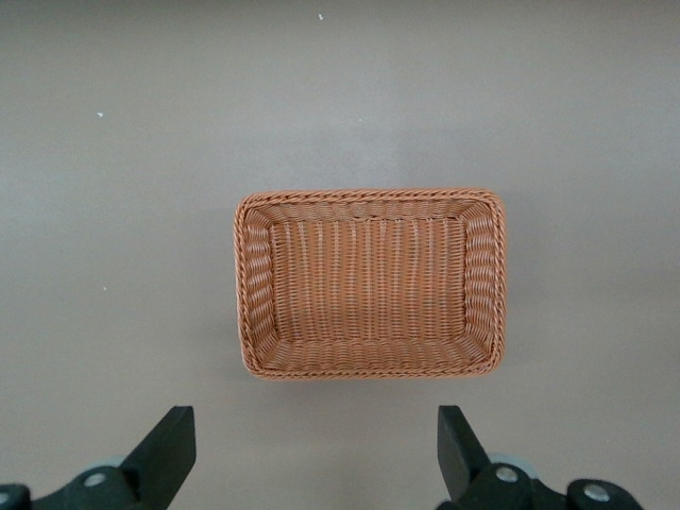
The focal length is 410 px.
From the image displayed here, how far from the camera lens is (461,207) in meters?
0.540

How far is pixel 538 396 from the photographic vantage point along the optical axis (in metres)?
0.602

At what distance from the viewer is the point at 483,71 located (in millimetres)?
561

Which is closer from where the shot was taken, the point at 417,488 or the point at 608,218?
the point at 608,218

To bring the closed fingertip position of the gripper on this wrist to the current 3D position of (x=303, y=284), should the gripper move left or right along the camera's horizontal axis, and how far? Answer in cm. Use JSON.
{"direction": "left", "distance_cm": 4.6}

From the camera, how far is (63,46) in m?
0.562

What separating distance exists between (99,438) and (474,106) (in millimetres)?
730

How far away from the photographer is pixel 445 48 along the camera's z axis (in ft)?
1.832

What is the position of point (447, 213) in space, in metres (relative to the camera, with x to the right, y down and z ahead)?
(0.142, -0.063, 0.560)

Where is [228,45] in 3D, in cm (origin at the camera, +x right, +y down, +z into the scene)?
(-15.7, -29.4, 56.1)

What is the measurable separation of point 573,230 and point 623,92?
0.648 feet

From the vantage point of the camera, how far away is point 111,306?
23.45 inches

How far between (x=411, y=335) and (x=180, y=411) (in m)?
0.474

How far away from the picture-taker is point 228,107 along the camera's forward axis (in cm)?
56.8

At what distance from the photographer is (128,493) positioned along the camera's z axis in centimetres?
9.7

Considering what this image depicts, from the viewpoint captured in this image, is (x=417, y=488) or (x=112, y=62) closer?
(x=112, y=62)

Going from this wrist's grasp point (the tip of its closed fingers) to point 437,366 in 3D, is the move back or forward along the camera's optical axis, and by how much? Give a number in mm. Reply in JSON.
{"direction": "forward", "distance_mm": 374}

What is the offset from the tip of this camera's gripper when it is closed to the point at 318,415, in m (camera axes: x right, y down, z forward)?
(-0.027, 0.169, 0.443)

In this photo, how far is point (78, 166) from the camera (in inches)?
22.73

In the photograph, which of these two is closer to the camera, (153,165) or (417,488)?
(153,165)

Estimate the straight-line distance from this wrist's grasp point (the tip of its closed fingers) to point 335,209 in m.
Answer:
0.399

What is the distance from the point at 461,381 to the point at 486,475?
527 millimetres

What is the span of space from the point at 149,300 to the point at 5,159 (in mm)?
280

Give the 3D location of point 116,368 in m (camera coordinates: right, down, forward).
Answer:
(-0.335, 0.160, 0.604)

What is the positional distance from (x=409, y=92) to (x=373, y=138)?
7.9 centimetres
